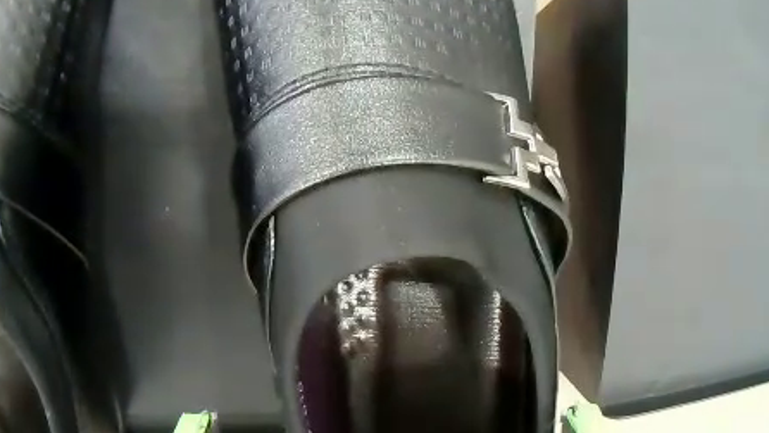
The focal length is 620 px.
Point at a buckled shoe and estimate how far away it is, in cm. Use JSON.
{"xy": [388, 178], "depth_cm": 11.6}
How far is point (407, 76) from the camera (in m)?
0.12
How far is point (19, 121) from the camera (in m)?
0.13
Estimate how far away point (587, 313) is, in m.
0.26
